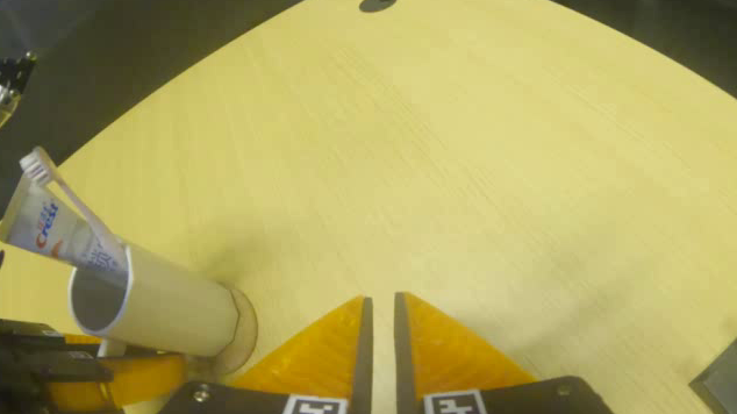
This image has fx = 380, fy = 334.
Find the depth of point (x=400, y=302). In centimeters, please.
14.2
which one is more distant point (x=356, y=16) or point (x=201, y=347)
point (x=356, y=16)
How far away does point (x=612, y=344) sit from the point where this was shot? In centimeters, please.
17.7
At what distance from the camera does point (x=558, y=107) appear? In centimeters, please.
27.5
